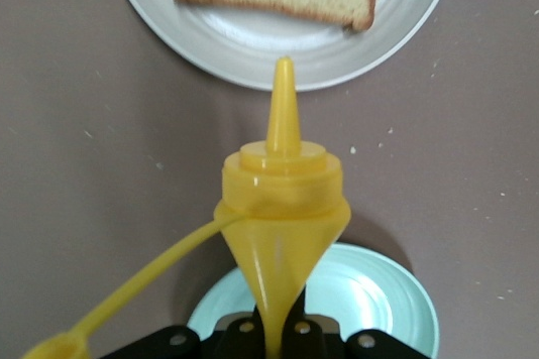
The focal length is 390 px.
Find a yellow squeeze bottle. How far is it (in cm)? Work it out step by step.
Location: (282, 183)
Edge pixels: (227, 242), (350, 207)
Apparent span = sqrt((350 - 227)**2 + (242 - 207)**2) = 128 px
Actual span ~ 3.7 cm
Depth = focal length * actual span / apparent span = 390 * 3.7 / 128 = 11.3 cm
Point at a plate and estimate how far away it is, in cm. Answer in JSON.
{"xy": [357, 286], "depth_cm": 30.4}
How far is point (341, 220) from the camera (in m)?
0.112
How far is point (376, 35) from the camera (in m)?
0.240
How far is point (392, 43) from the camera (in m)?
0.234
